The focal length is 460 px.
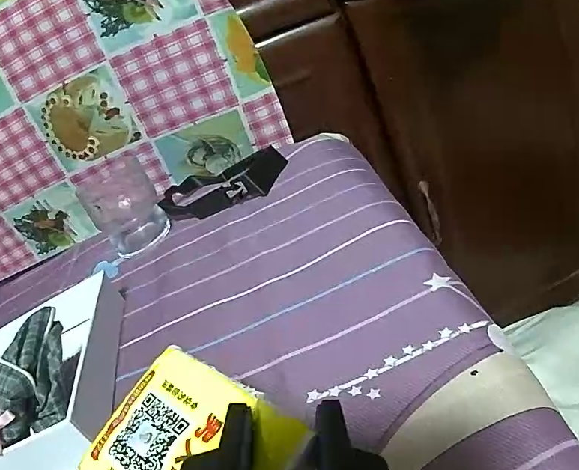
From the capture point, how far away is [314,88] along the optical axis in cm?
59.6

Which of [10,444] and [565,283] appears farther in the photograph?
[565,283]

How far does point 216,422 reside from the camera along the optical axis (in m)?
0.136

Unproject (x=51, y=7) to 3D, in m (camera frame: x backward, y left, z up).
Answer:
(-0.435, 0.268, 0.274)

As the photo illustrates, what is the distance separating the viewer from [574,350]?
70.3 cm

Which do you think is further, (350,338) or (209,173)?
(209,173)

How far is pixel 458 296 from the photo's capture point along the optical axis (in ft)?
0.840

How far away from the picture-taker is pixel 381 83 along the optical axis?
586 mm

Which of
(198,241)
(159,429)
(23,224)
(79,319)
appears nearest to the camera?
(159,429)

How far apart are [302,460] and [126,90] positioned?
20.34 inches

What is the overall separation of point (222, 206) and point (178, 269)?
0.105 meters

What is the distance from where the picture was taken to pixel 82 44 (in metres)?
0.473

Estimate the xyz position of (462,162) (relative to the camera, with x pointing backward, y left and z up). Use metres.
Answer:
(-0.653, -0.258, 0.115)

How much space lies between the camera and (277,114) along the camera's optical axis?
59.6 cm

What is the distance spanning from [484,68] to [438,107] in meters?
0.095

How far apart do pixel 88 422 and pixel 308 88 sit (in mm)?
488

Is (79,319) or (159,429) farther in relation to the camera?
(79,319)

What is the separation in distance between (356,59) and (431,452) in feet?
1.716

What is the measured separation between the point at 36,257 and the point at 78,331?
0.312 meters

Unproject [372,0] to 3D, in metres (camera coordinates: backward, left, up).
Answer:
(-0.531, -0.106, 0.304)

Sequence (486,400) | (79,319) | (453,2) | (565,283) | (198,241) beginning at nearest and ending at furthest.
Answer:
(486,400) → (79,319) → (198,241) → (453,2) → (565,283)

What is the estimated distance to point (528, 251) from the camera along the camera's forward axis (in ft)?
2.459

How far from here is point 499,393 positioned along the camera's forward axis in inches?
7.44
